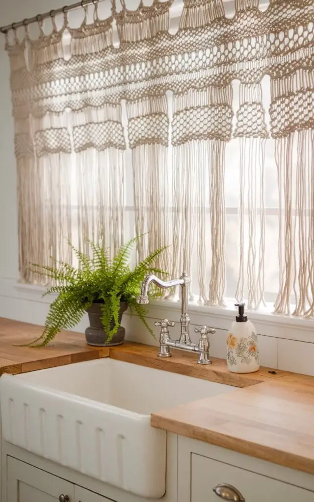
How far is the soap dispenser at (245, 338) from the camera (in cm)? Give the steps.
Endpoints: (239, 302), (244, 373)
Actual size: about 22.3 cm
Size in pixels = sqrt((244 - 239)^2 + (373 - 302)^2) = 71 px
Focal length: about 630 px
Depth = focal length * actual size / size in pixels = 630 * 22.3 / 71 = 197.9 cm
